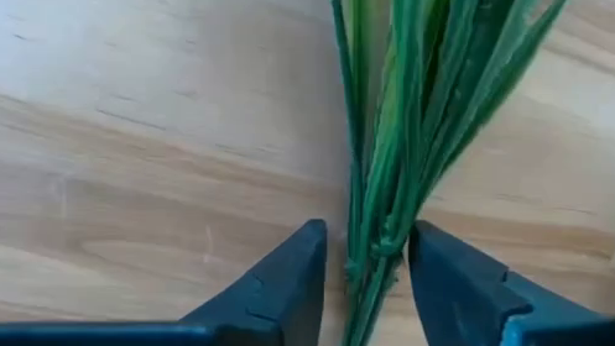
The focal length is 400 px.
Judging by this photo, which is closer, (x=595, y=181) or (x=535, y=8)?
(x=535, y=8)

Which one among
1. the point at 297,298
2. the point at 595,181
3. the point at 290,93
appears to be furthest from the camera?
the point at 595,181

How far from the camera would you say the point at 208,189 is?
3.68 inches

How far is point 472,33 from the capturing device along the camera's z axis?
0.083 metres

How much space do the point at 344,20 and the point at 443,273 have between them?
0.056 metres

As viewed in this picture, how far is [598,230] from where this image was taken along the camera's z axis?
118 millimetres

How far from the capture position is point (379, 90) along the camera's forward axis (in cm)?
9.0

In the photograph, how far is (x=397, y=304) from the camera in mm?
113

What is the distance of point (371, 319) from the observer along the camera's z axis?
0.103 m

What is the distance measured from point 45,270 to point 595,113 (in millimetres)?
143

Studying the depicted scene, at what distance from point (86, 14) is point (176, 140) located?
0.029 metres

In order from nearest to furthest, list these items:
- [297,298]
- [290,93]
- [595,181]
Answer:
[297,298], [290,93], [595,181]

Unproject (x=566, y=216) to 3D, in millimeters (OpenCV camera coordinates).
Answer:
(77, 13, 114)

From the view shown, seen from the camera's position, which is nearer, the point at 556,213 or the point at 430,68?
the point at 430,68

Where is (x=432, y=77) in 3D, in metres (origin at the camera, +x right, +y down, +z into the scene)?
(0.027, -0.020, 0.084)

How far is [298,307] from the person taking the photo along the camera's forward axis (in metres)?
0.069

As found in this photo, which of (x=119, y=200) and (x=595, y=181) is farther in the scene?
(x=595, y=181)

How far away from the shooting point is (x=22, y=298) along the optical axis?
0.312 feet

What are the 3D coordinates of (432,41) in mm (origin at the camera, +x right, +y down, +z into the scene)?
(26, -28, 82)

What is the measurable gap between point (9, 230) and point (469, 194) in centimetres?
10.9

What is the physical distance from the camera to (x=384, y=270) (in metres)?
0.097

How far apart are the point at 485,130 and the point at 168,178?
78 mm
